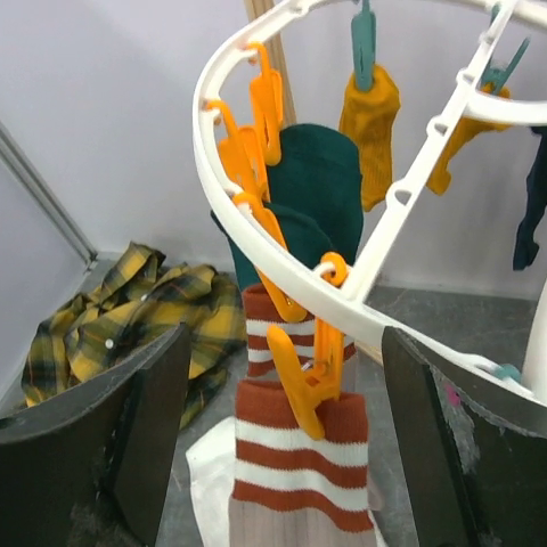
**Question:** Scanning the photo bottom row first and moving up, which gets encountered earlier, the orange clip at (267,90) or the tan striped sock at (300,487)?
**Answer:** the tan striped sock

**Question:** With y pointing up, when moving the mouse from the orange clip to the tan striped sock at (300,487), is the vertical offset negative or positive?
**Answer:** negative

